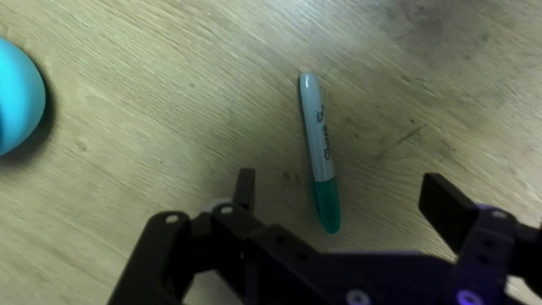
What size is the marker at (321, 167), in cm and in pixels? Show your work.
Actual span ~ 13.9 cm
Edge pixels: (305, 73), (332, 233)
Span in pixels = sqrt((332 - 305)**2 + (233 - 73)**2) = 162 px
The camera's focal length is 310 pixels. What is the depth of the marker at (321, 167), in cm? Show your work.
Distance from the camera = focal length * actual span / span in pixels = 310 * 13.9 / 162 = 26.6 cm
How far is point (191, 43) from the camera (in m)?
0.245
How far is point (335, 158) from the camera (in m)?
0.268
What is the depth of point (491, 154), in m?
0.259
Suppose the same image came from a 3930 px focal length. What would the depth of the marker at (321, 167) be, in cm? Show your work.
Distance from the camera = focal length * actual span / span in pixels = 3930 * 13.9 / 162 = 337.2 cm
